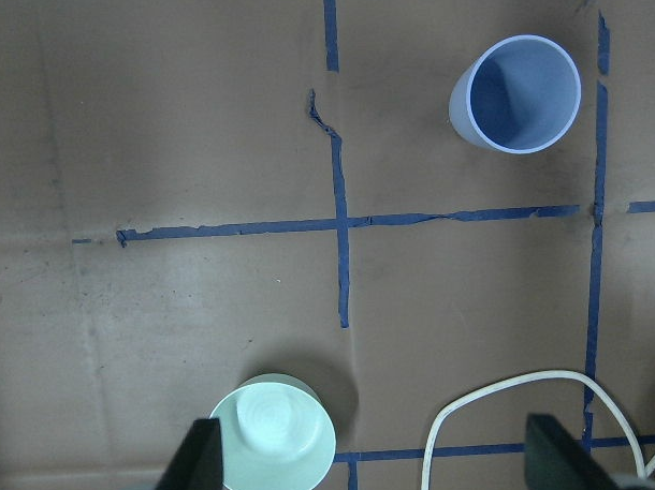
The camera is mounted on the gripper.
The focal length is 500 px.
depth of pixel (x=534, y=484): 0.138 metres
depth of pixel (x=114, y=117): 0.441 metres
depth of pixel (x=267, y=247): 0.461 metres
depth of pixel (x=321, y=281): 0.466 metres
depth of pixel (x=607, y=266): 0.460 metres
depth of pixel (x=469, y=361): 0.479 metres
